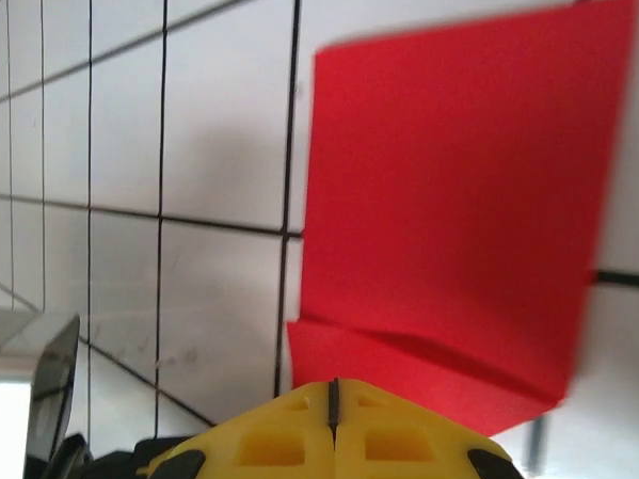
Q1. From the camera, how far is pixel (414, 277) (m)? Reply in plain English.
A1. It's roughly 0.133 meters from the lens.

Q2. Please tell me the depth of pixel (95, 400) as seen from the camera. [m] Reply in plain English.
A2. Pixel (95, 400) sits about 0.307 meters away.

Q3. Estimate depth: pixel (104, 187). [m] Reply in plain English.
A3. About 0.284 meters from the camera.

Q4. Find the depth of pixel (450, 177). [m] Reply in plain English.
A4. Pixel (450, 177) sits about 0.125 meters away.

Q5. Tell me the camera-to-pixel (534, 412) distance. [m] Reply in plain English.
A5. Roughly 0.111 meters from the viewpoint.

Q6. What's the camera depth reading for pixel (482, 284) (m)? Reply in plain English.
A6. I'd say 0.119 meters.

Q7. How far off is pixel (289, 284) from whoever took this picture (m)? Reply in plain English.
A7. The depth is 0.171 meters.

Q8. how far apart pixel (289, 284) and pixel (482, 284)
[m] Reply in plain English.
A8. It comes to 0.078 meters.

